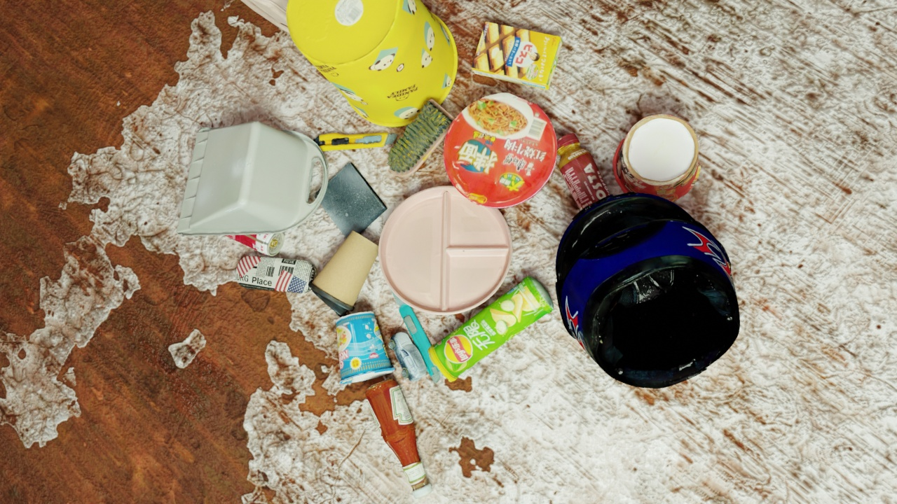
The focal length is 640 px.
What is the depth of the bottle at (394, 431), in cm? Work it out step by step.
Opposite edges: (379, 381), (424, 495)
Physical size across the line of sight ≈ 21.1 cm
Size in the image = √((424 − 379)² + (495 − 381)²) = 123 px
Depth = focal length × physical size / size in the image = 640 × 21.1 / 123 = 109.8 cm
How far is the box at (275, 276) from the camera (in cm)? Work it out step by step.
Opposite edges: (235, 269), (314, 276)
Physical size across the line of sight ≈ 14.8 cm
Size in the image = √((314 − 235)² + (276 − 269)²) = 79 px
Depth = focal length × physical size / size in the image = 640 × 14.8 / 79 = 119.9 cm
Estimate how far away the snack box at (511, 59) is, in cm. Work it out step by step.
Opposite edges: (477, 46), (555, 63)
Physical size across the line of sight ≈ 13.9 cm
Size in the image = √((555 − 477)² + (63 − 46)²) = 80 px
Depth = focal length × physical size / size in the image = 640 × 13.9 / 80 = 111.2 cm
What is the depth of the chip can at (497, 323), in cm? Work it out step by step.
Opposite edges: (437, 368), (545, 289)
Physical size across the line of sight ≈ 22.4 cm
Size in the image = √((545 − 437)² + (368 − 289)²) = 134 px
Depth = focal length × physical size / size in the image = 640 × 22.4 / 134 = 107.0 cm
